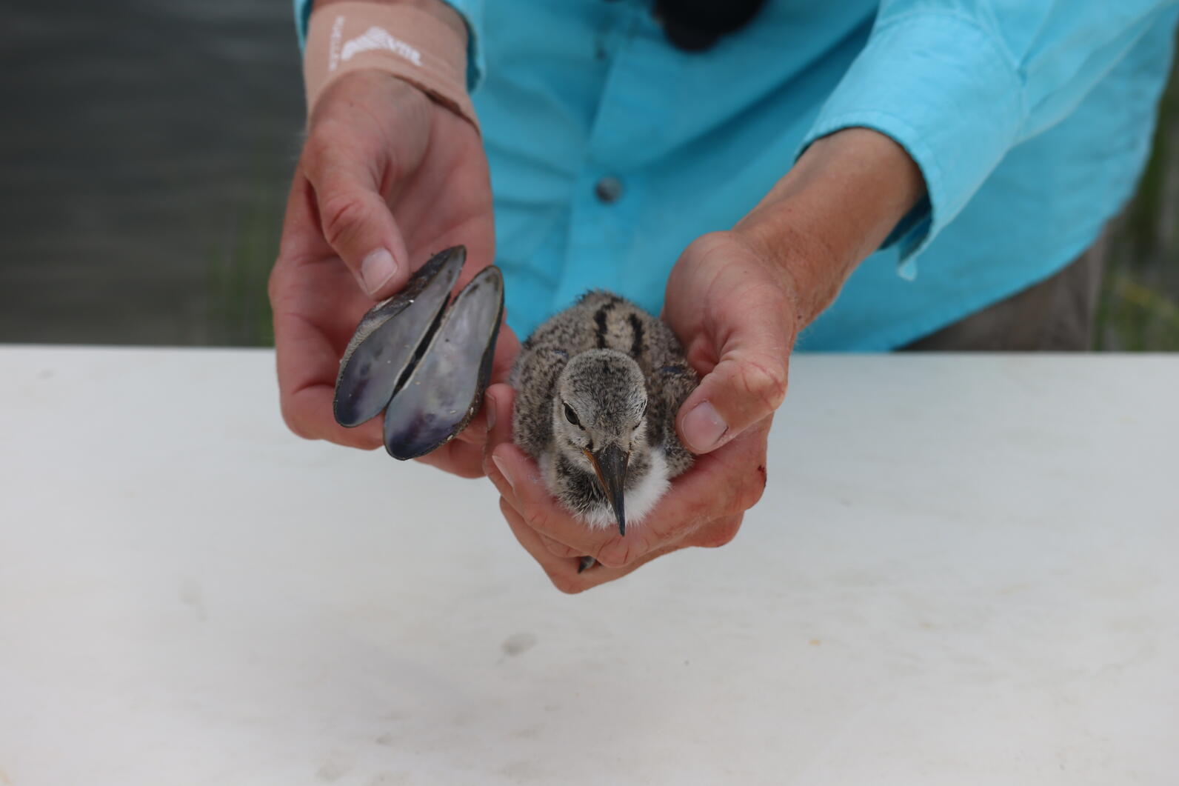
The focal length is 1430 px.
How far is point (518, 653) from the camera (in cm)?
53.1
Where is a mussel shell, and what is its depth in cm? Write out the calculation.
Pixel: (448, 372)
Opposite edges: (401, 459), (498, 268)
Span in pixels = √((498 - 401)² + (459 - 268)²) = 214 px
Real span ≈ 7.9 cm
Depth = focal length · real span / span in pixels = 1430 · 7.9 / 214 = 52.8 cm
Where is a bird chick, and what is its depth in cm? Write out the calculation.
Pixel: (603, 409)
Opposite edges: (591, 562), (595, 290)
Span in pixels = √((595 - 591)² + (562 - 290)²) = 272 px
Real span ≈ 10.2 cm
Depth = focal length · real span / span in pixels = 1430 · 10.2 / 272 = 53.6 cm
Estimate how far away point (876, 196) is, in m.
0.565
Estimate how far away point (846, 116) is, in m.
0.571
